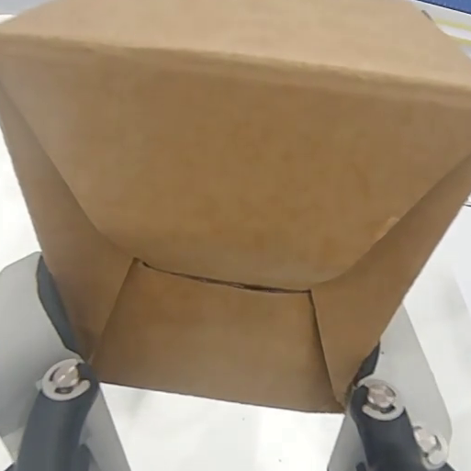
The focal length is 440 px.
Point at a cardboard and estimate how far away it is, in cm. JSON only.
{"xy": [246, 161], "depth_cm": 6.8}
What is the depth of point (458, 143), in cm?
6.2
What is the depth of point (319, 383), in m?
0.107
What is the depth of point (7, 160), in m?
0.417
